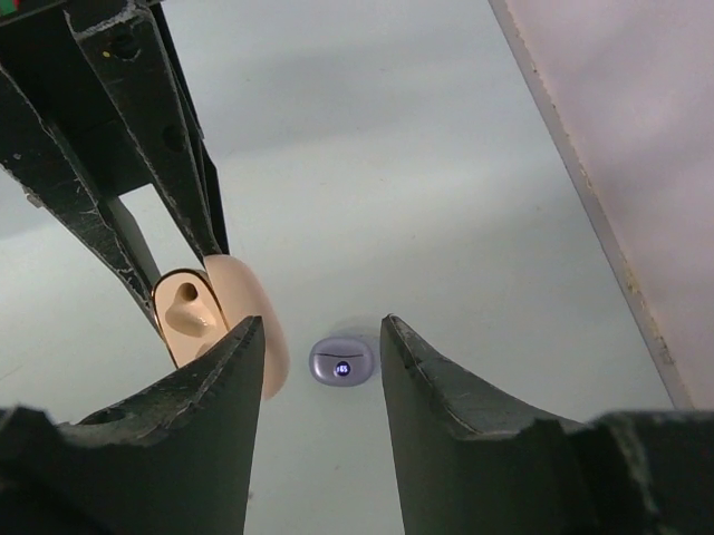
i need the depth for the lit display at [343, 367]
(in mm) It's 460 mm away.
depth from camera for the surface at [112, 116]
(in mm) About 150 mm from the camera.
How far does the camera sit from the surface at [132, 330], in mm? 466 mm from the camera.
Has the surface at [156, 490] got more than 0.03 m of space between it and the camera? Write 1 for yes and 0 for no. 1
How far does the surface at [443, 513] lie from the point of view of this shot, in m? The surface at [443, 513] sits about 0.076 m away.
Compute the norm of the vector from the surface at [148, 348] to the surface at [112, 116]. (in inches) Around 14.3 in.
